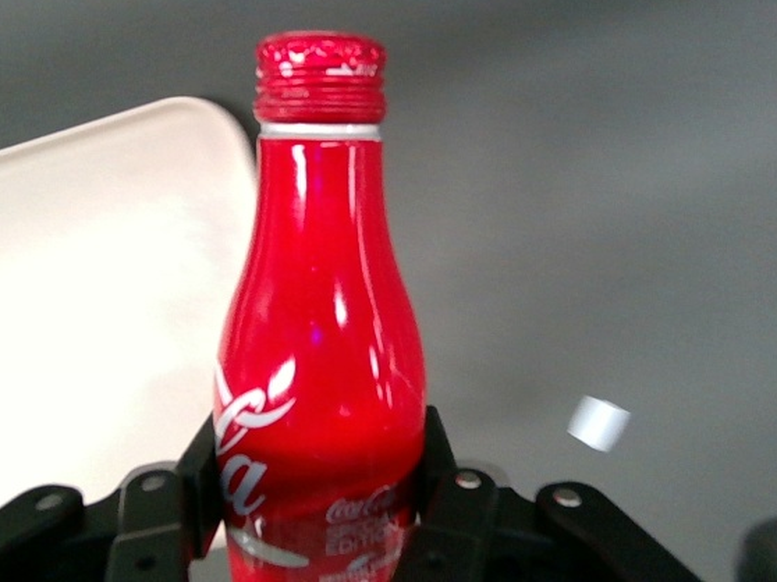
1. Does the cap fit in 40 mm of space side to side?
yep
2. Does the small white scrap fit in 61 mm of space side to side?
yep
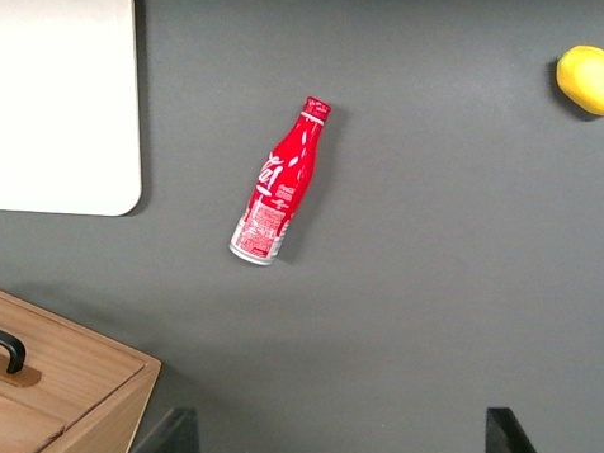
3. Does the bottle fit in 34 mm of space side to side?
nope
